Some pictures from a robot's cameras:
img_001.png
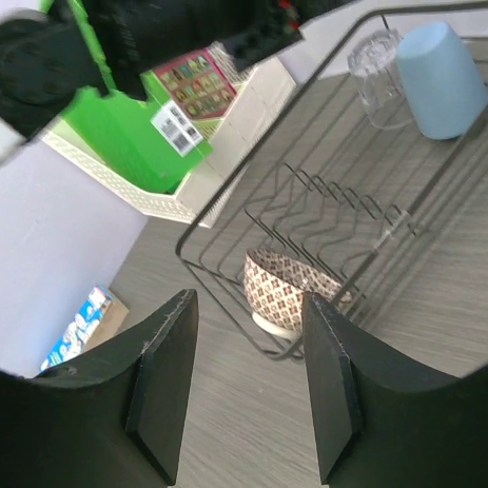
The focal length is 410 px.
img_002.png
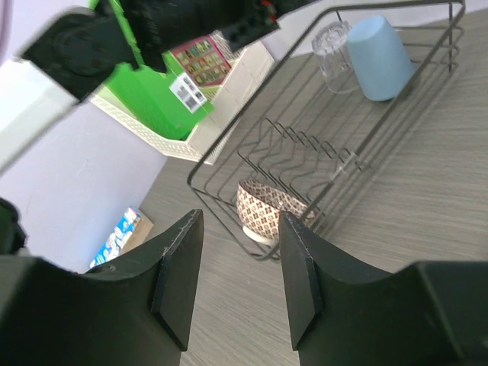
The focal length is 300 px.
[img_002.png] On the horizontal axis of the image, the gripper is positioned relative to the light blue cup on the left.
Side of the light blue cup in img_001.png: right.
